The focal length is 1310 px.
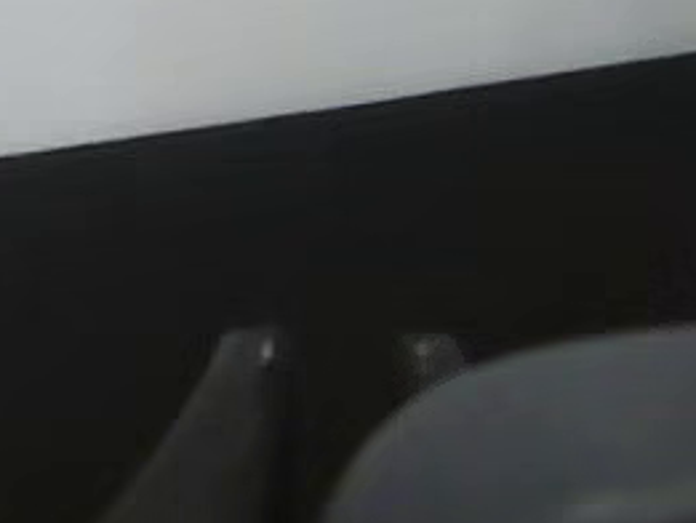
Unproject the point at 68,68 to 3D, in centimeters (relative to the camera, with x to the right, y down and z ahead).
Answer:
(-6.6, -4.5, 30.2)

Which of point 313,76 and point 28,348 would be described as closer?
point 28,348

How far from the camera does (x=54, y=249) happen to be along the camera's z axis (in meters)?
0.274

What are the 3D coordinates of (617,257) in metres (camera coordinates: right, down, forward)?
(0.050, -0.001, 0.247)

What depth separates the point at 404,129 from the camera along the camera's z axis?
0.298 metres

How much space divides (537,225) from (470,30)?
67mm

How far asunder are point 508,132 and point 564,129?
0.012 meters

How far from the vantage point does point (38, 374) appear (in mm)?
239

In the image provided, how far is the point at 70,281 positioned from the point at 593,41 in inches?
5.33

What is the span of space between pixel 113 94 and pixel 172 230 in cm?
5.1

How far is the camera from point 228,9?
29.5 cm

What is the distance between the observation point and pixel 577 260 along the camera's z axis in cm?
24.8

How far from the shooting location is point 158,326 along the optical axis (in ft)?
0.805

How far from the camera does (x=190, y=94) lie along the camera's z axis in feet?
1.011

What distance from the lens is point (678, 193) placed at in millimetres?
261

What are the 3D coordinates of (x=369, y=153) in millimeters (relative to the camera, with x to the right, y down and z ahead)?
(5, -24, 290)

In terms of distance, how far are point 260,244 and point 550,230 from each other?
5.8 centimetres

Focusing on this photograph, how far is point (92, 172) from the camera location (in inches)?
11.85
